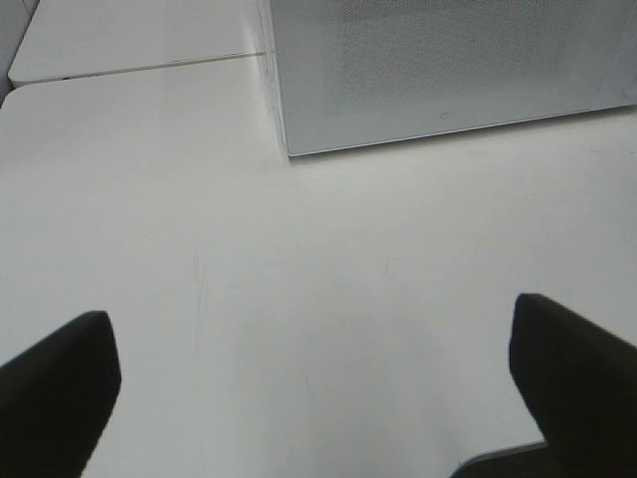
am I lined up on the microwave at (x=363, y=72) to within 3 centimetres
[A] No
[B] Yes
[A]
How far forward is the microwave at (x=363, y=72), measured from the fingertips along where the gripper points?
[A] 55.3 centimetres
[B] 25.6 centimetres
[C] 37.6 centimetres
[C]
